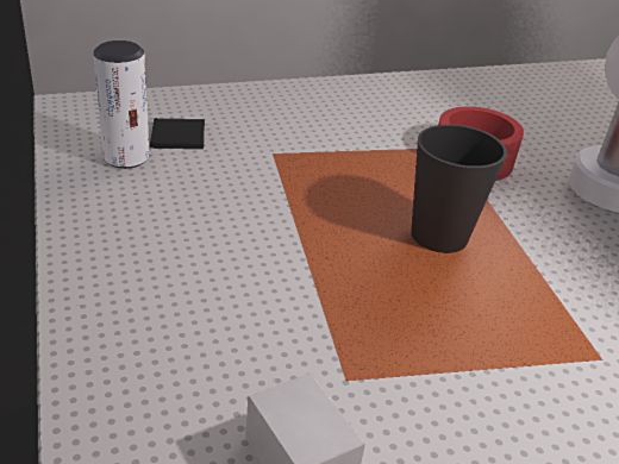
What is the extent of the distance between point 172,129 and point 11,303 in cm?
112.3

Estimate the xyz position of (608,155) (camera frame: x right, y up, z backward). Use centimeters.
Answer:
(32.7, 8.4, -80.9)

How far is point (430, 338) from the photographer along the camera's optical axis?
62.2 cm

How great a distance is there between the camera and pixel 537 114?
1.00 metres

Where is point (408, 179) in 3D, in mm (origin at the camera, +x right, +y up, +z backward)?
(114, 61, -835)

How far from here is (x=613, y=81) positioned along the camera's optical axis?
2.523 ft

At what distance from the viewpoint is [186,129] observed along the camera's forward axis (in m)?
0.87

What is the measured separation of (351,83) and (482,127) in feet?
0.73

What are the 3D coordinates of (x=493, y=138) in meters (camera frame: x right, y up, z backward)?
(0.176, 0.090, -0.702)

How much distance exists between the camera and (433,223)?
70.3 cm

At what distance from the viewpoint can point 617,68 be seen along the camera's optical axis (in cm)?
76.2

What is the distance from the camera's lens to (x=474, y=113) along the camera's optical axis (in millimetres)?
888

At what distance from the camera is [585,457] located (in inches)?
21.12

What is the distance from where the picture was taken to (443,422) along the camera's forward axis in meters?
0.55
